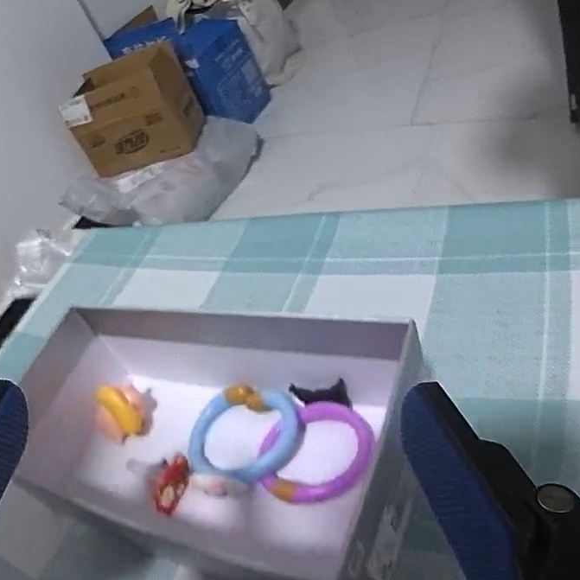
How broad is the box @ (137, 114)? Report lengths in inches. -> 11.3 in
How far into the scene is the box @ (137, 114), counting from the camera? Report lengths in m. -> 1.145 m
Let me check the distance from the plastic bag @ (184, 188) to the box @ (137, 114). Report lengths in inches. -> 7.8 in
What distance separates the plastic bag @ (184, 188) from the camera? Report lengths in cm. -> 113.2 cm
